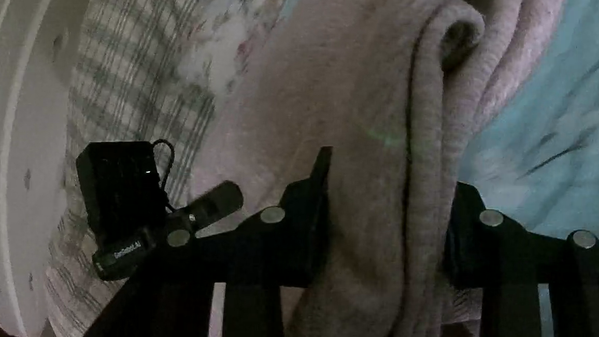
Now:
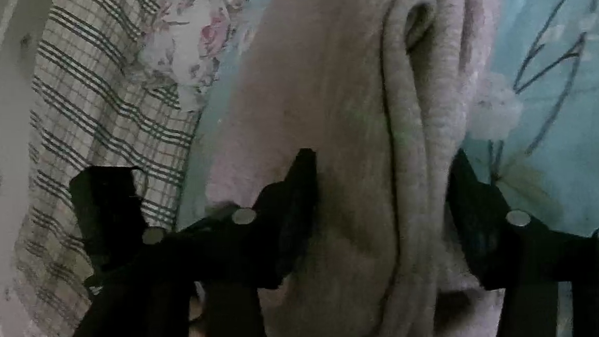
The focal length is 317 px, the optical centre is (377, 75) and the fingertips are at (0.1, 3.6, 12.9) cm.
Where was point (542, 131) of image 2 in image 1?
[541, 215]
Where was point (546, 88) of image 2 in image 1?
[551, 175]
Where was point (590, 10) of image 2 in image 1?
out of view
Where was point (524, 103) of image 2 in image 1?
[530, 186]
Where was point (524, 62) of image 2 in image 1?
[535, 147]
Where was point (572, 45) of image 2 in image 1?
[579, 138]
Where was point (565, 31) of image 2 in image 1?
[576, 122]
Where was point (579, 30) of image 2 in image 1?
[588, 123]
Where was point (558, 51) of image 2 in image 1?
[565, 142]
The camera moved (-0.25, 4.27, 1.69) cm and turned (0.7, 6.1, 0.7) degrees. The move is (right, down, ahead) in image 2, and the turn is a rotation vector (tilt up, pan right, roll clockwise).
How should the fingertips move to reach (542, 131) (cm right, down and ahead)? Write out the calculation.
Match in image 1: (541, 215)
Lens distortion: too large to triangulate
Depth ≈ 11.4 cm
Right of the camera ≈ 6.7 cm
Down from the camera ≈ 2.3 cm
From the fingertips = (right, down, depth) − fingertips = (6.7, 2.3, 11.4) − (0.1, 3.6, 12.9) = (6.6, -1.3, -1.5) cm
Between the fingers? no
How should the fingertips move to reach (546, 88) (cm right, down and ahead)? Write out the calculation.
Match in image 1: (551, 175)
Lens distortion: too large to triangulate
Depth ≈ 12.0 cm
Right of the camera ≈ 7.2 cm
Down from the camera ≈ 0.6 cm
From the fingertips = (right, down, depth) − fingertips = (7.2, 0.6, 12.0) − (0.1, 3.6, 12.9) = (7.1, -3.0, -0.9) cm
Between the fingers? no
